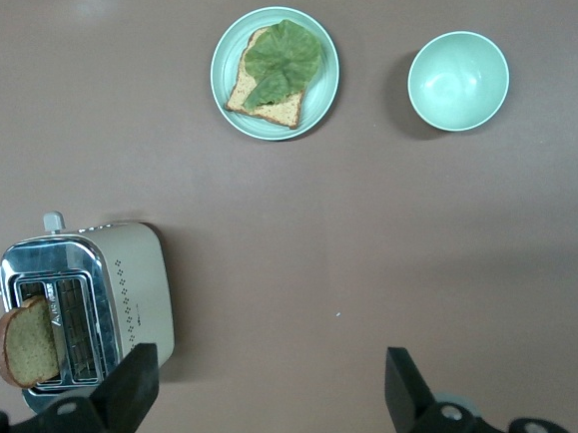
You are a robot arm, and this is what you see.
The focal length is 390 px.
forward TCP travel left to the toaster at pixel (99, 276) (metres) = 0.321
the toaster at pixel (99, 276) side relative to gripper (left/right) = left
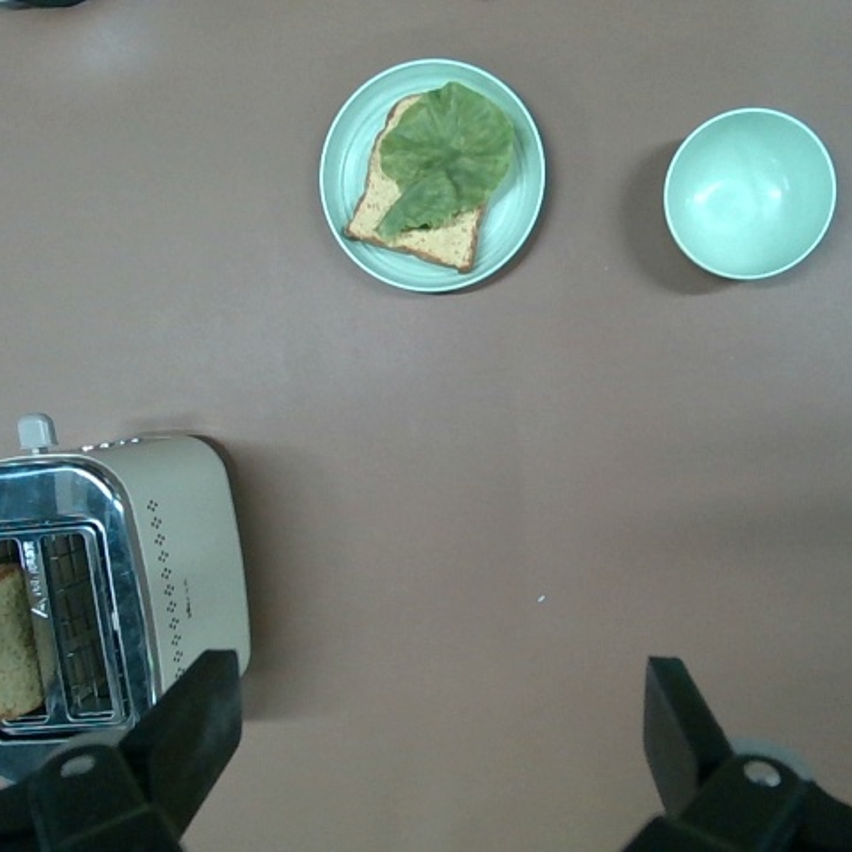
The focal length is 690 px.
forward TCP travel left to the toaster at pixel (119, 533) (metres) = 0.321
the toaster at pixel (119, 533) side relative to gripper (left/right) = left
